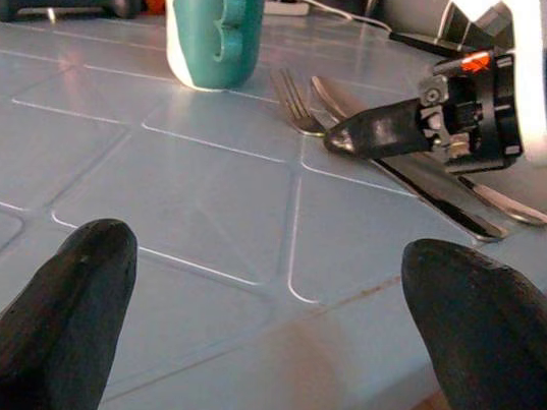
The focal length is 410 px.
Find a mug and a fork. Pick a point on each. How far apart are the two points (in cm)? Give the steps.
Mug: pixel (213, 13), depth ≈ 29.2 cm
Fork: pixel (304, 121), depth ≈ 30.2 cm
Gap across the image ≈ 9.9 cm
Depth gap = 30.2 - 29.2 = 1.0 cm
Distance = √(gap across the image² + depth gap²) = √(9.9² + 1.0²) = 10.0 cm
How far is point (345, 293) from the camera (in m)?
0.162
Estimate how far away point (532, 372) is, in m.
0.060
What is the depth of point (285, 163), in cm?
24.7
